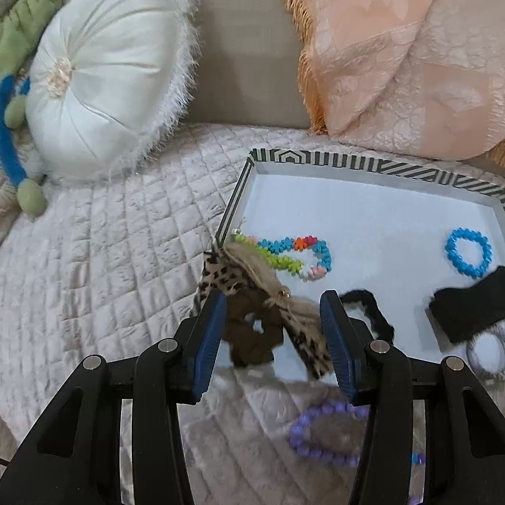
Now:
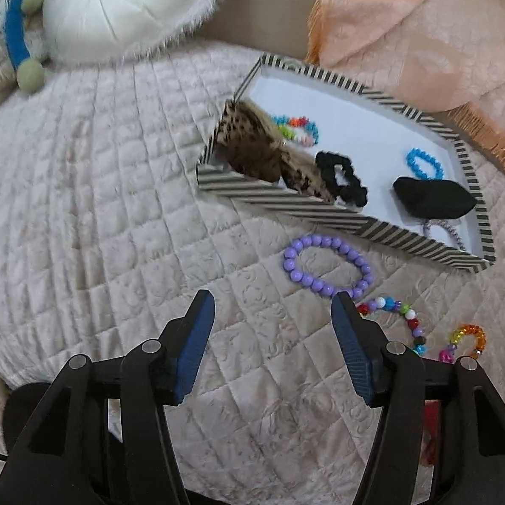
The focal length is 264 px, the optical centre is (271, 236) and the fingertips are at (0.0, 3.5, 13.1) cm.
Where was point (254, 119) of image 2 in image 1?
[242, 268]
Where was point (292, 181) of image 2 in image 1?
[298, 341]
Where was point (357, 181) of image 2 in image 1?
[382, 318]
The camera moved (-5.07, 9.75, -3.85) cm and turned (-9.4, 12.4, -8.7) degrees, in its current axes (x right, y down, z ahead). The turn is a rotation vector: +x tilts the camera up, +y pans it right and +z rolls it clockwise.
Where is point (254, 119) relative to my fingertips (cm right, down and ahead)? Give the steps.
Match in image 1: (242, 268)
Lens distortion: too large to triangulate
Depth by eye ≈ 23.4 cm
Right of the camera ≈ -1.6 cm
Down from the camera ≈ -11.2 cm
From the fingertips = (right, down, depth) - fingertips = (-1.6, -11.2, 23.4) - (0.0, 3.5, 13.1) = (-1.6, -14.7, 10.3) cm
Would closing now pinch that exact spot? no
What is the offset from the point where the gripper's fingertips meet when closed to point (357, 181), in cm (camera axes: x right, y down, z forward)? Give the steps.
Match in image 1: (382, 318)
Lens distortion: too large to triangulate
Depth by eye ≈ 25.1 cm
Right of the camera ≈ 8.7 cm
Down from the camera ≈ -5.5 cm
From the fingertips = (right, down, depth) - fingertips = (8.7, -5.5, 25.1) - (0.0, 3.5, 13.1) = (8.7, -9.0, 12.0) cm
Would closing now pinch that exact spot? no
